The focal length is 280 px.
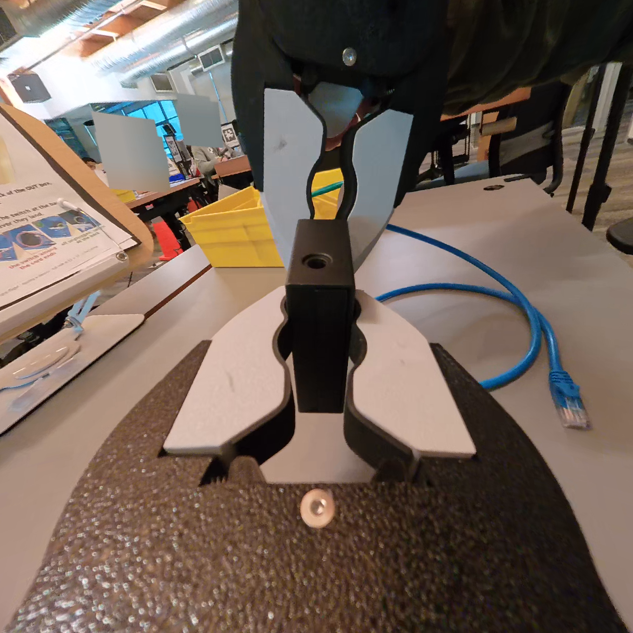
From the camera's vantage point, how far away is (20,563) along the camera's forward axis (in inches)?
7.08

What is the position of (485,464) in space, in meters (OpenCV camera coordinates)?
(0.036, 0.031, 0.059)

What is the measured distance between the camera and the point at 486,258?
0.335 meters

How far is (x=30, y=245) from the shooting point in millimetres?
303

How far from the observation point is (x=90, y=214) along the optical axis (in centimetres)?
35.7

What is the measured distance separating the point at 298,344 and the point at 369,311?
0.031m

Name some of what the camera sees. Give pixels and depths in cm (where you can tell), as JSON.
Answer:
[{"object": "yellow bin", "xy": [235, 230], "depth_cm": 45.9}, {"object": "blue ethernet cord", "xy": [536, 335]}, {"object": "table", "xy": [529, 241], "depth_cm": 34.5}, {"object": "black switch", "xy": [318, 342], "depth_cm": 11.0}]

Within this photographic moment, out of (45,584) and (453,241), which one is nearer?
(45,584)

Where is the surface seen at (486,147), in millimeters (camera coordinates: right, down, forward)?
(1723, -1710, 2812)

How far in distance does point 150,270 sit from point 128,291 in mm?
3048

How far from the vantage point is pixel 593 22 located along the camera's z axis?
176 mm

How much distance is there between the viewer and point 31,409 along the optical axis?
30.7cm

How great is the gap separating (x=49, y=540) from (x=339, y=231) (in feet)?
0.875

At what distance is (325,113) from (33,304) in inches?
12.54

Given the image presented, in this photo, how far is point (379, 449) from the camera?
6.9cm

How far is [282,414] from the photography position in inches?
2.78

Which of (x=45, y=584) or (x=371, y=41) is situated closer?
(x=45, y=584)

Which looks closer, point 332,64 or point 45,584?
point 45,584
